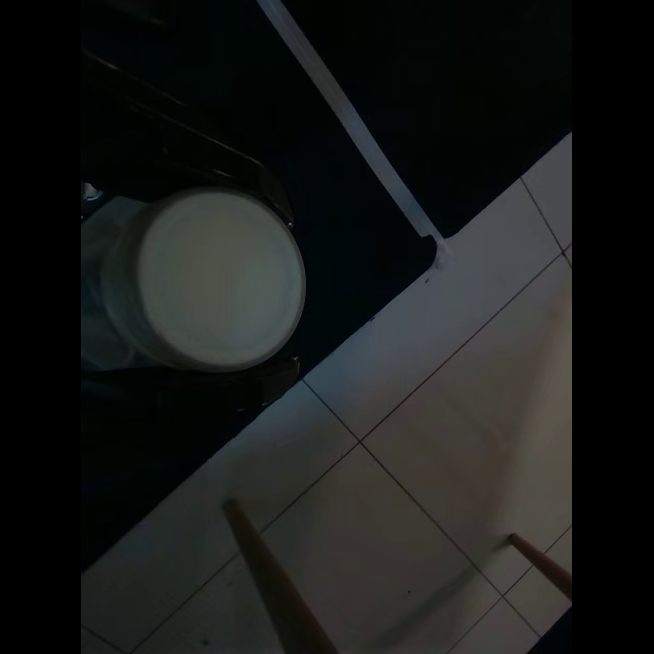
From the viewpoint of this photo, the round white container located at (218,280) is 7.4 centimetres away.
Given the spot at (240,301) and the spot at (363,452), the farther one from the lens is the spot at (363,452).
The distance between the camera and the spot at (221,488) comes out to 80.6 centimetres.
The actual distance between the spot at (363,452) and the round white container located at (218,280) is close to 84.4 centimetres.
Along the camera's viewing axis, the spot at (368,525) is 89.9 centimetres out.
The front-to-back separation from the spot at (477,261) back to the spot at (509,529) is 16.3 centimetres.
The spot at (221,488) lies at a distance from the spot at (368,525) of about 33.8 centimetres.
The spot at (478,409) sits 92.0 centimetres from the camera.
